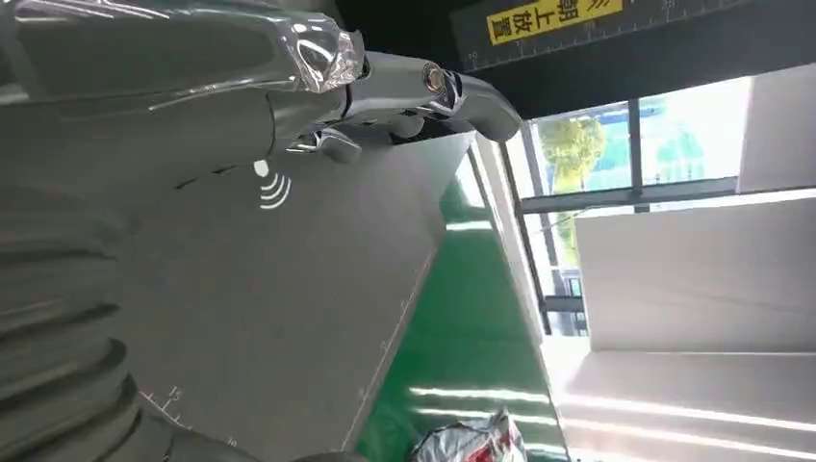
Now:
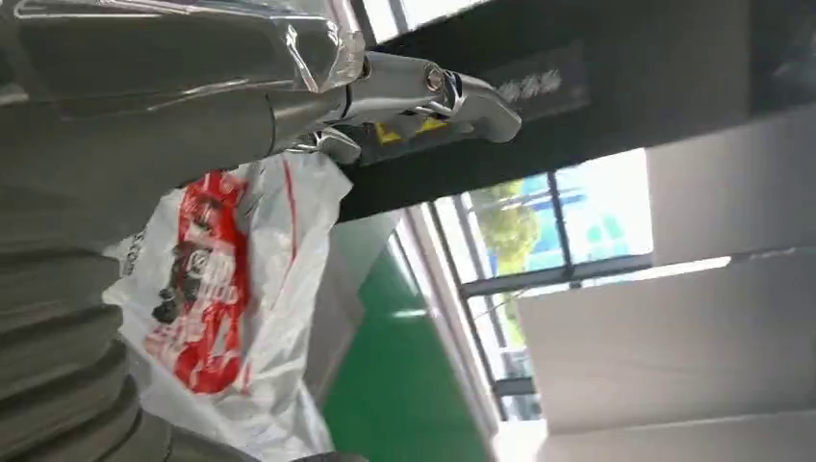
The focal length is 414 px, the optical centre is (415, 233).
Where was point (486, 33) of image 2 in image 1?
out of view
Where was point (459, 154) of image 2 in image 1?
[586, 62]
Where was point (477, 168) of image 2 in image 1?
[605, 81]
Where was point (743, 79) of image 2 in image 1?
out of view
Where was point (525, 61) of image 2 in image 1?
out of view
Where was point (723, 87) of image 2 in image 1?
out of view
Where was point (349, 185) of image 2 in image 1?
hidden
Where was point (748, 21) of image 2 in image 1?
out of view
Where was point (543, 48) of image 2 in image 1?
out of view
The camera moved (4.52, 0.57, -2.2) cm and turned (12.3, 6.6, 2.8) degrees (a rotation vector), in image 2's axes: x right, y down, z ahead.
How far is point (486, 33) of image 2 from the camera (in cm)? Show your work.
In image 1: out of view, so can't triangulate
Depth ~ 30.1 cm
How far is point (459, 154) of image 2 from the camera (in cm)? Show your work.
In image 1: (586, 62)
Lens distortion: small
Without the rotation = (586, 62) rotated by (-12.3, -6.6, -2.8) degrees = (518, 157)
Parallax in x = 518 - 459 = 59 px
Pixels from centre = 518 - 415 = 103 px
Depth = (focal length * move right - pixels from centre * move ahead) / parallax = (414 * 4.52 - 103 * (-2.2)) / 59 = (1871.28 - (-226.6)) / 59 = 2097.88 / 59 = 35.6 cm
